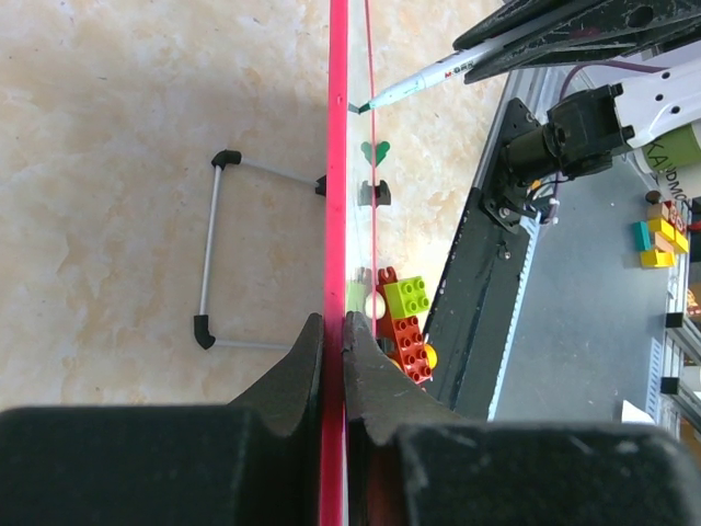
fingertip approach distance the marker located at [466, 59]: 14.2 cm
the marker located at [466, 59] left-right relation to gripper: right
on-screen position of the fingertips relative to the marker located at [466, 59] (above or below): below
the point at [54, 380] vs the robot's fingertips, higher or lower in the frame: lower
